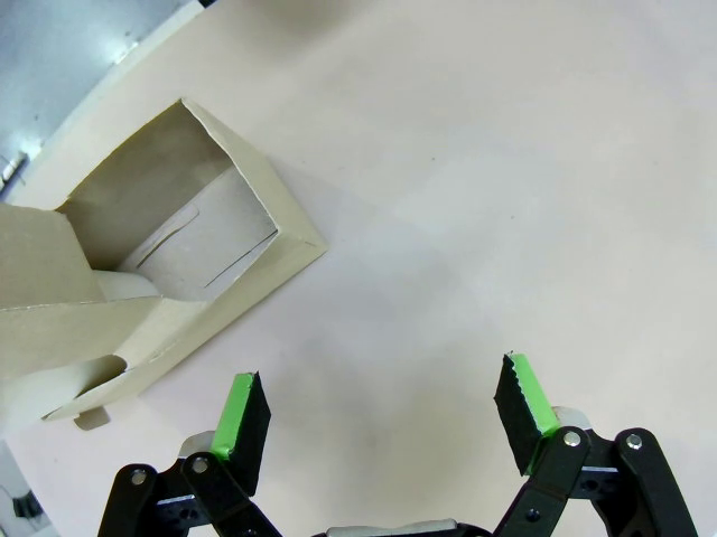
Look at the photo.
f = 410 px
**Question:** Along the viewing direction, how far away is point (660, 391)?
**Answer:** Somewhere near 8.3 inches.

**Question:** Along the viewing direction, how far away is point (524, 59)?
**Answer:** Somewhere near 9.3 inches.

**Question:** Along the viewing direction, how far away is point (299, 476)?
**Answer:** Somewhere near 9.5 inches.

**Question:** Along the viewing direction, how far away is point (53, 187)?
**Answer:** Somewhere near 11.1 inches.

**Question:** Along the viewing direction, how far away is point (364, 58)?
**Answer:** Somewhere near 9.9 inches.

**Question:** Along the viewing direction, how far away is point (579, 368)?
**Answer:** Somewhere near 8.7 inches.

